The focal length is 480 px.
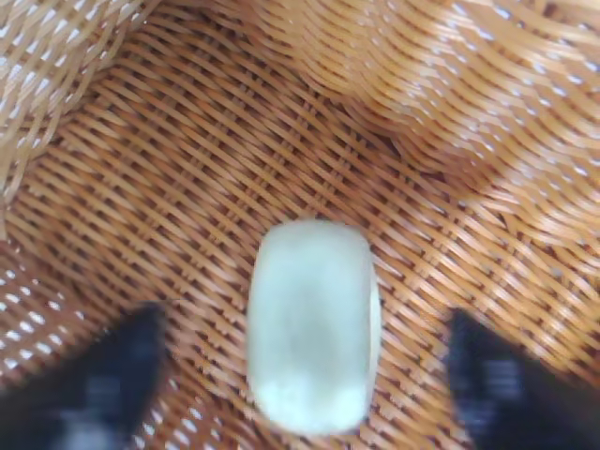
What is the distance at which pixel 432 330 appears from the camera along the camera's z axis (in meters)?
0.175

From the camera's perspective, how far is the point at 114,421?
3.56 inches

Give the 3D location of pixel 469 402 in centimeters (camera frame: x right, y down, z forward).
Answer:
(3.5, 4.0, 10.3)

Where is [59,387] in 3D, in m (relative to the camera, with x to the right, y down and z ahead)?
(-0.040, 0.028, 0.079)

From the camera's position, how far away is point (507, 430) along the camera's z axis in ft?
0.283

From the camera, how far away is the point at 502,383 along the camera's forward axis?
0.291ft

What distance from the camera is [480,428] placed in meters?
0.098

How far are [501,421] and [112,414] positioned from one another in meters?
0.071

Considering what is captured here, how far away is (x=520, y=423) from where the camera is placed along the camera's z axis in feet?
0.268

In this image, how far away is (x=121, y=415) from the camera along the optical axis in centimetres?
9.3

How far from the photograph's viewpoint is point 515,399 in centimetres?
8.4

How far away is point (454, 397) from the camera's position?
11.0 cm

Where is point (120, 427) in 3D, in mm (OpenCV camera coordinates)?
(-35, 41, 94)
